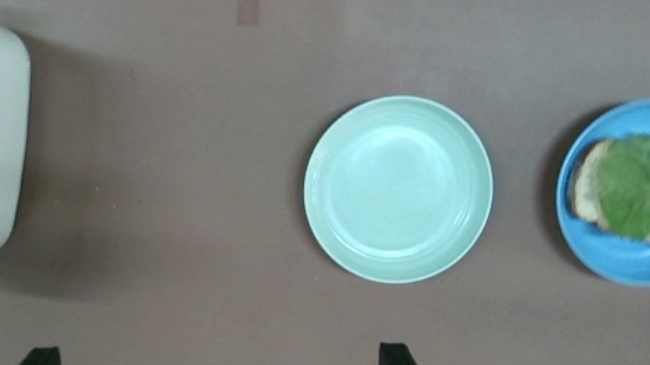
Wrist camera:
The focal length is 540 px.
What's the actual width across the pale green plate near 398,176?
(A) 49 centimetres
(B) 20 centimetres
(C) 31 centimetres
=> B
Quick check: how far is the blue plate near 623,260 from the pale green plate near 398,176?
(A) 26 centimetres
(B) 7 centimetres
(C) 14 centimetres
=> A
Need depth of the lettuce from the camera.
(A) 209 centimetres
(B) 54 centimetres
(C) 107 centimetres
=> B
